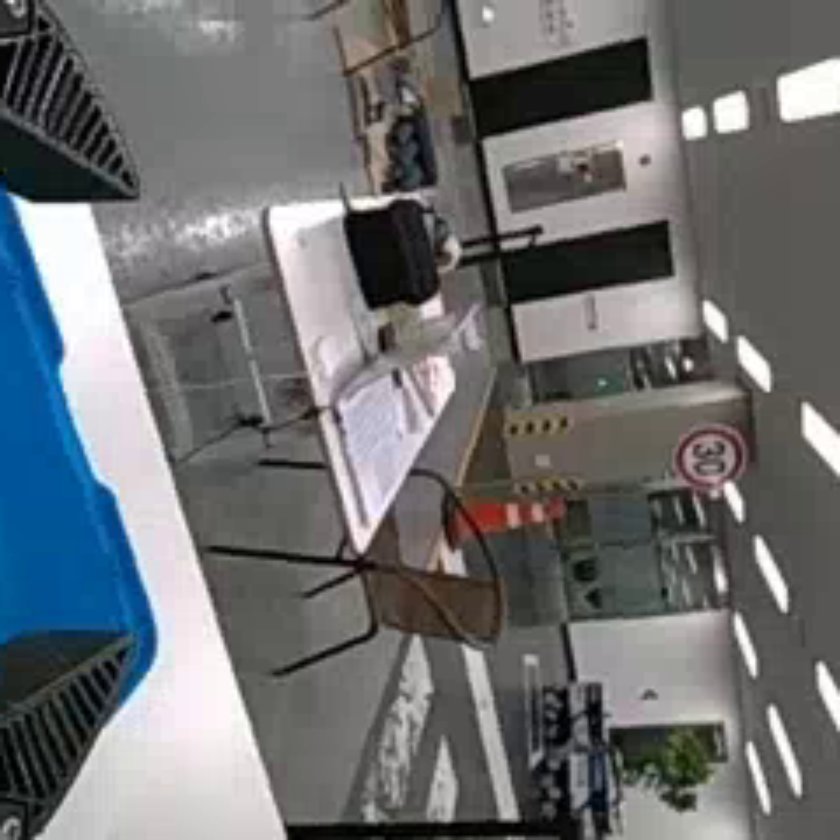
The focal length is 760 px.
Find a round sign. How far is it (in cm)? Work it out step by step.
Position in the image: (708, 460)
Endpoints: (681, 471), (744, 439)
Size in the image = √((744 - 681)² + (471 - 439)²) = 71 px
True size ≈ 44.3 cm
Depth = focal length × true size / size in the image = 760 × 44.3 / 71 = 474.2 cm
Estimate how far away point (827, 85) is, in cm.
435.3
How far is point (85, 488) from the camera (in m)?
0.46
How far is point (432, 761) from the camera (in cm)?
401.8
